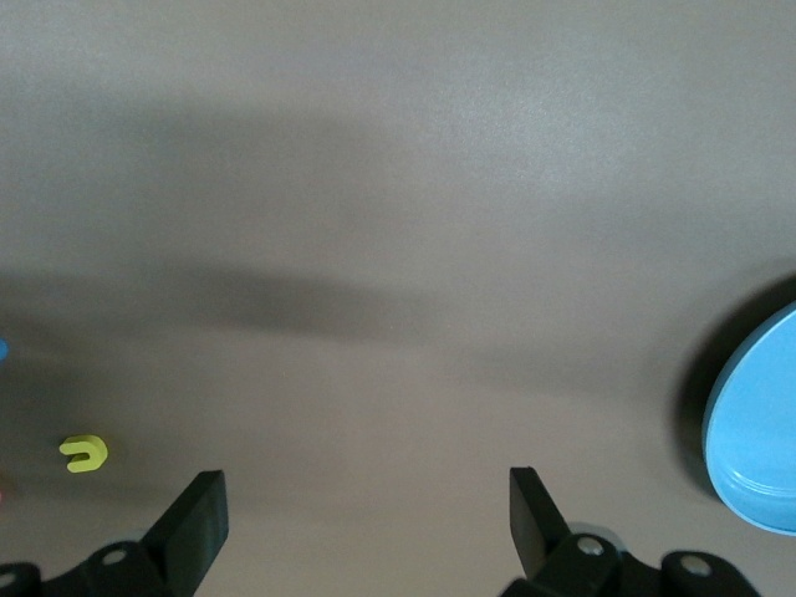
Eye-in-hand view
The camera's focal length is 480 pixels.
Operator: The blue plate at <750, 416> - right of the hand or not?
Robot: yes
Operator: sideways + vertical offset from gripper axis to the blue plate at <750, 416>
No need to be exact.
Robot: To center the blue plate at <750, 416> on the tool axis, the gripper moves 0.26 m right and 0.04 m down.
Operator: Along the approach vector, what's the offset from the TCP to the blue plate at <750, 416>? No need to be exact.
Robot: Ignoring sideways offset, the blue plate at <750, 416> is ahead of the fingertips along the tool axis by 0.16 m.
